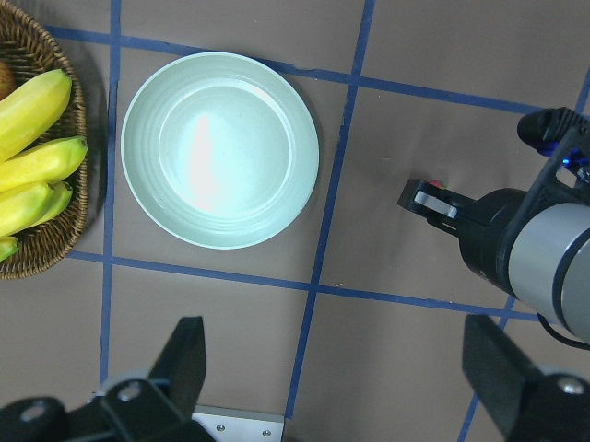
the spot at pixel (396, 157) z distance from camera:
45.9 centimeters
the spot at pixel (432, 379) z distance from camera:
55.0 centimeters
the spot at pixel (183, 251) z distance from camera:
48.7 centimeters
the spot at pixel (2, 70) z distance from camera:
38.3 centimeters
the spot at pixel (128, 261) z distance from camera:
48.9 centimeters
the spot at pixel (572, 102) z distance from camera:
44.6 centimeters
